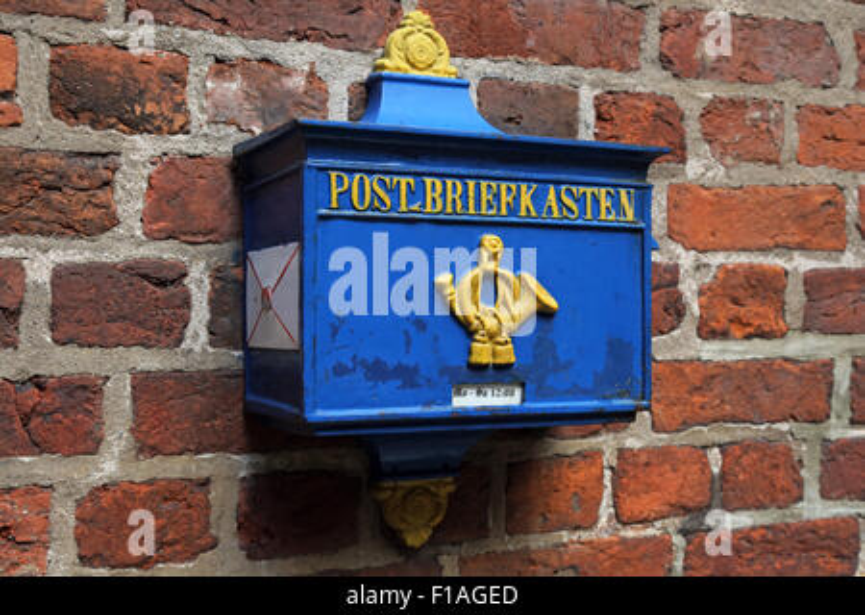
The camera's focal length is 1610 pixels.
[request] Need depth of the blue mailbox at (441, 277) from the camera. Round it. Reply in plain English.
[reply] Along the camera's viewing axis, the blue mailbox at (441, 277) is 1.8 m out.
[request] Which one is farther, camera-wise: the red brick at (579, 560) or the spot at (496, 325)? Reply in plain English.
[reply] Of the red brick at (579, 560) and the spot at (496, 325), the one sitting further away is the red brick at (579, 560).
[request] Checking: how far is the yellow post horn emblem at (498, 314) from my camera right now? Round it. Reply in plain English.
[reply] Relative to the camera, the yellow post horn emblem at (498, 314) sits at a depth of 1.8 m.
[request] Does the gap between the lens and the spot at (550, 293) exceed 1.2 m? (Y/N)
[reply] Y
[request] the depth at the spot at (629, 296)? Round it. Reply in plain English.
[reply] In this image, the depth of the spot at (629, 296) is roughly 1.8 m.
